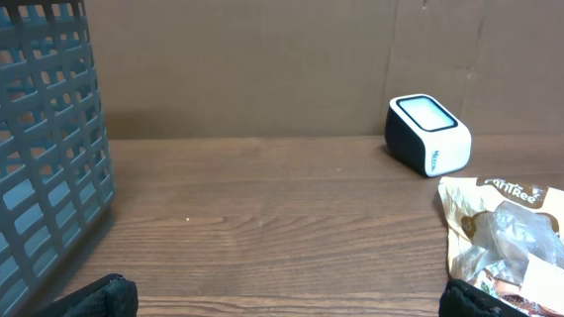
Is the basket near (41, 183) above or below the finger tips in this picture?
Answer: above
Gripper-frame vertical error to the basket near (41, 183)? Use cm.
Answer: 4.4 down
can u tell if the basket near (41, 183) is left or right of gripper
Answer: left
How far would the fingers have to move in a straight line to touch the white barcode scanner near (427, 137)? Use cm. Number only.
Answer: 42.6
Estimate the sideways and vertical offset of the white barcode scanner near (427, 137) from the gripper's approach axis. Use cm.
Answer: 20.4 to the right and 7.6 down
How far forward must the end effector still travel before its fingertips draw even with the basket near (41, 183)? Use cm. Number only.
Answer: 15.6
